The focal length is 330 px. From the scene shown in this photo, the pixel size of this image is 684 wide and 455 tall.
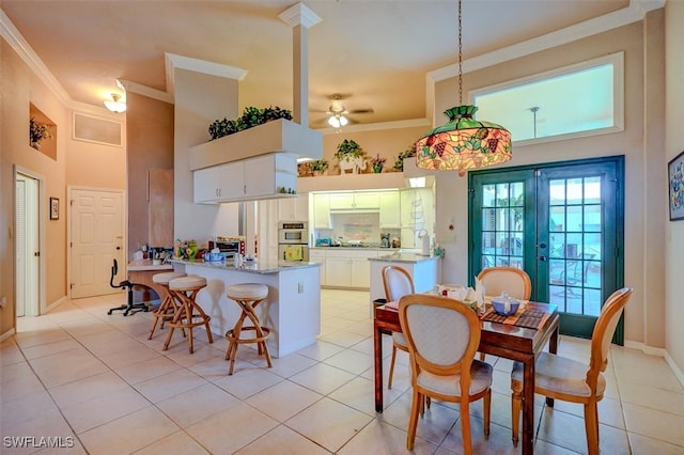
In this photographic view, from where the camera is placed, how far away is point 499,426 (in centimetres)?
218

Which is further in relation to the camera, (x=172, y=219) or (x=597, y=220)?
(x=172, y=219)

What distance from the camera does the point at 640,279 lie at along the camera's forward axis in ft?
11.6

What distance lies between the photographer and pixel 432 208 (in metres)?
6.59

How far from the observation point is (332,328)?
4.30 metres

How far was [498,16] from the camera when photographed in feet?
11.9

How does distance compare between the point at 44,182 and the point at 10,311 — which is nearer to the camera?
the point at 10,311

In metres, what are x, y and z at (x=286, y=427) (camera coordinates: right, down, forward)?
(-0.37, 1.33, 2.19)

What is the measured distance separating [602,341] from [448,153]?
158cm

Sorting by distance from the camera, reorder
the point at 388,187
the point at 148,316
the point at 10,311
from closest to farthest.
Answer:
the point at 10,311 → the point at 148,316 → the point at 388,187

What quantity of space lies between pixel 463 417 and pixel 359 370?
1390 millimetres

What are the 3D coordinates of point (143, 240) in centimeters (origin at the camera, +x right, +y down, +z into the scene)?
(-329, 22, 547)

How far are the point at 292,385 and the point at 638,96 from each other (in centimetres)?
455

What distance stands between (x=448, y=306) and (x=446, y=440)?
96 centimetres

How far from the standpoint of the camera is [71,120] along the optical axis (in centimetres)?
598

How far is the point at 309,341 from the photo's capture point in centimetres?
371

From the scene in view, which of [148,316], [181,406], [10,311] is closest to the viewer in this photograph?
[181,406]

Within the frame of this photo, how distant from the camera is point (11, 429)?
2.18 meters

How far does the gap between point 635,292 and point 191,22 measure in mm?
5763

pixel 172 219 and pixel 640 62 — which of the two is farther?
pixel 172 219

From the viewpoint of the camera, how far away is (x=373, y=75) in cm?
502

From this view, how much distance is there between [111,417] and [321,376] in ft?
5.13

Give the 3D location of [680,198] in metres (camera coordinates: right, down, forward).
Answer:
(2.89, -0.25, 2.81)
